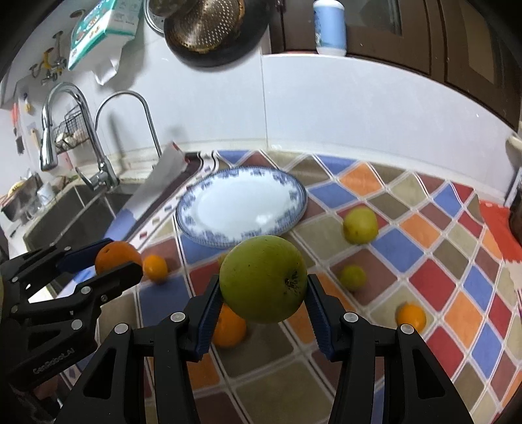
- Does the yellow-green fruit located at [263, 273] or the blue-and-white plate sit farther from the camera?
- the blue-and-white plate
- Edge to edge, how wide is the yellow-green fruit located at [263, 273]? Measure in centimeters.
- 4.4 centimeters
